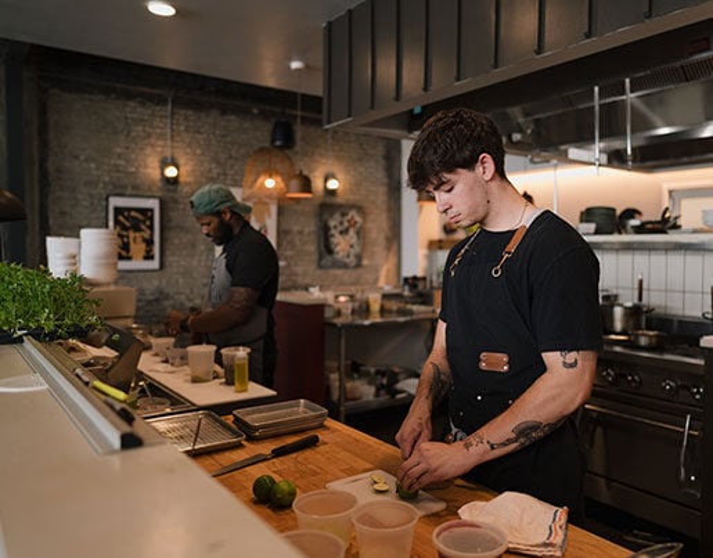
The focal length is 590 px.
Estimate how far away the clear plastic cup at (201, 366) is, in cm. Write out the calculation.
Edges: (201, 344), (201, 382)
Real size across the line of sight ~ 17.3 cm
Apparent size = 382 - 344 = 38 px
Depth = focal length * real size / apparent size = 590 * 17.3 / 38 = 268.6 cm
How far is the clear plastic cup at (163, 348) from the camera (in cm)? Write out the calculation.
Edges: (162, 337), (162, 360)
Real size across the line of sight ~ 13.0 cm
Apparent size = 360 - 337 = 23 px
Depth = focal length * real size / apparent size = 590 * 13.0 / 23 = 333.5 cm
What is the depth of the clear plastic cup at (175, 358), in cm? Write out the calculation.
Edges: (167, 357), (187, 357)
Real size across the line of sight ~ 10.7 cm
Apparent size = 187 - 167 = 20 px
Depth = focal length * real size / apparent size = 590 * 10.7 / 20 = 315.6 cm
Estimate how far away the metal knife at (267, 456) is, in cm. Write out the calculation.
Edges: (211, 474), (319, 438)
Real size across the line of sight ~ 35.8 cm
Apparent size = sqrt((319 - 211)**2 + (474 - 438)**2) = 114 px
Depth = focal length * real size / apparent size = 590 * 35.8 / 114 = 185.3 cm
